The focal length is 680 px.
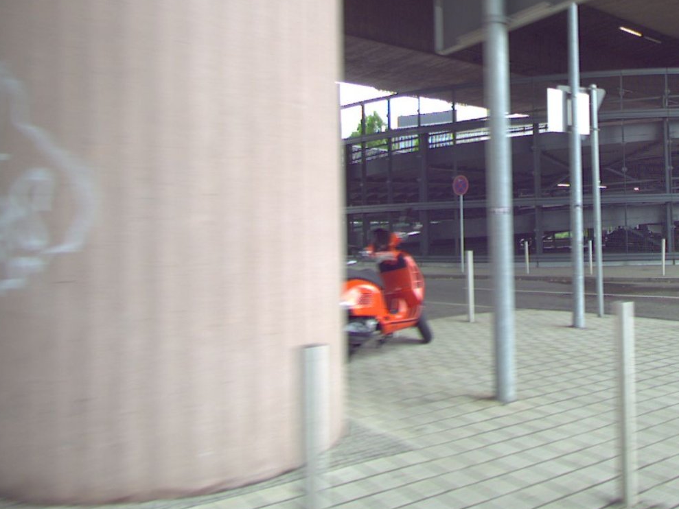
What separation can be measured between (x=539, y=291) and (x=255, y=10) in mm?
11504

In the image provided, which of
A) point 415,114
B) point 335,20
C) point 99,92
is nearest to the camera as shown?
point 99,92

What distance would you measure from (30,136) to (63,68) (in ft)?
1.18

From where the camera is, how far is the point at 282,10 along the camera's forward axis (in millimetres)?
3668

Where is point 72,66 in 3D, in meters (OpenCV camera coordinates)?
(-1.25, -0.87, 3.46)

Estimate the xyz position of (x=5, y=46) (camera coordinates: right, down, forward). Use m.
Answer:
(-1.63, -1.01, 3.66)

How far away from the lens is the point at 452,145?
75.8 ft

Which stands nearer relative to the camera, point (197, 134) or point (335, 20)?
point (197, 134)

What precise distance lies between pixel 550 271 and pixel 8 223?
55.1 feet

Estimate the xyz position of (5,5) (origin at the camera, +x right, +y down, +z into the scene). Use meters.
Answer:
(-1.64, -1.21, 3.65)

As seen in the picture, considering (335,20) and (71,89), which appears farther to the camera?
(335,20)

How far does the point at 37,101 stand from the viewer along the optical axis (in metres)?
3.56

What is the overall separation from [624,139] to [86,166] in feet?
64.7

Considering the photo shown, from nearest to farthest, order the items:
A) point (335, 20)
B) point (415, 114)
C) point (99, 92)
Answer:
point (99, 92)
point (335, 20)
point (415, 114)

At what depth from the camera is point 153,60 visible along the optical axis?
135 inches

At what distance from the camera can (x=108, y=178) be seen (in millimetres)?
3444

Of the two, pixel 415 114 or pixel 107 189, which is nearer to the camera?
pixel 107 189

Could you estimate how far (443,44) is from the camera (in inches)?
227

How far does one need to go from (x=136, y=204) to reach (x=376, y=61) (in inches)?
1138

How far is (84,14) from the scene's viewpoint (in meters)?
3.45

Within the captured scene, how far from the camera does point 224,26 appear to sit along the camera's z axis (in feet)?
11.5

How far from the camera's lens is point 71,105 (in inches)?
137

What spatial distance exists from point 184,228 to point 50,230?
0.61 metres
